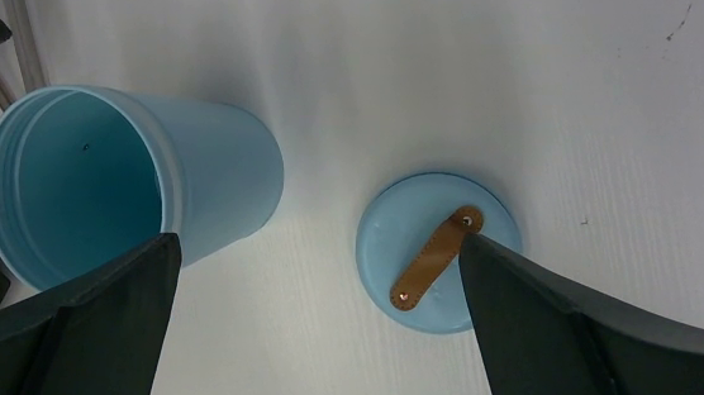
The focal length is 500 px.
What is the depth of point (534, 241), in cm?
32.3
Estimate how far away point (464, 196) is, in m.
0.312
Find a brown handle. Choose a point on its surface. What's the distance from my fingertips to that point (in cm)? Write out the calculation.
Where the fingertips would meet: pixel (318, 246), depth: about 14.9 cm
Brown handle: pixel (441, 248), depth: about 30.0 cm
Forward = object depth - fingertip depth = 30.0 - 14.9 = 15.1 cm
Right of the fingertips: about 7.3 cm
Down from the fingertips: about 2.1 cm
Distance = sqrt(forward^2 + right^2 + down^2) = sqrt(15.1^2 + 7.3^2 + 2.1^2) = 16.9 cm
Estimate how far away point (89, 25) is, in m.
0.393
